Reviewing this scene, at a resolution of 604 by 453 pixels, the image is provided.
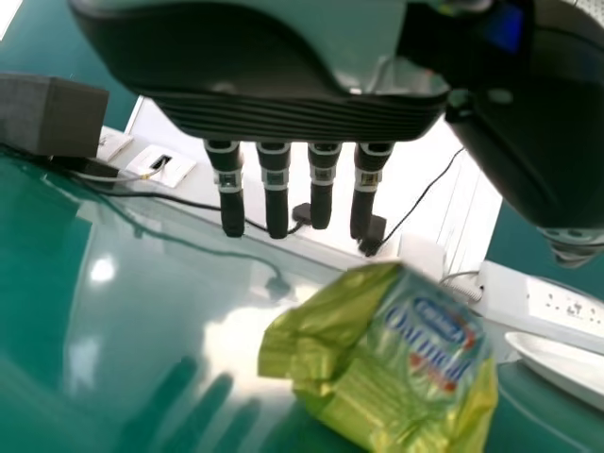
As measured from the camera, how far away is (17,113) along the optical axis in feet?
1.230

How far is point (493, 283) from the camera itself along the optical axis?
520 mm

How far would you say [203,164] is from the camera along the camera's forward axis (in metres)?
0.622

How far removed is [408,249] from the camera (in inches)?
21.04

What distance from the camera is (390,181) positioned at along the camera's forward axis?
23.21 inches

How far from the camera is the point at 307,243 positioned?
53.0cm

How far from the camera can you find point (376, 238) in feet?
1.712

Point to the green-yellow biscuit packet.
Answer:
(377, 354)
